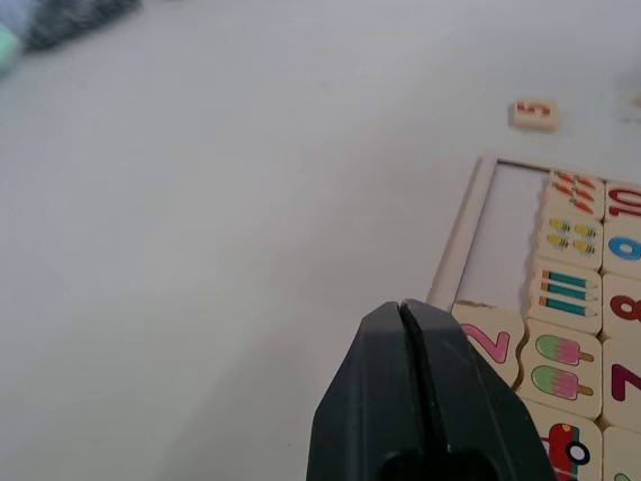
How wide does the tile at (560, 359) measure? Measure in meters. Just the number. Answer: 0.027
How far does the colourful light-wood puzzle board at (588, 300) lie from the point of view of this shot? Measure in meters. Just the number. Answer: 0.175
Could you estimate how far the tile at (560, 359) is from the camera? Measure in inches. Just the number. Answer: 6.2
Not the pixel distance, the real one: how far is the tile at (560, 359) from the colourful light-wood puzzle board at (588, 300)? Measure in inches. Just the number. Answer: 1.3
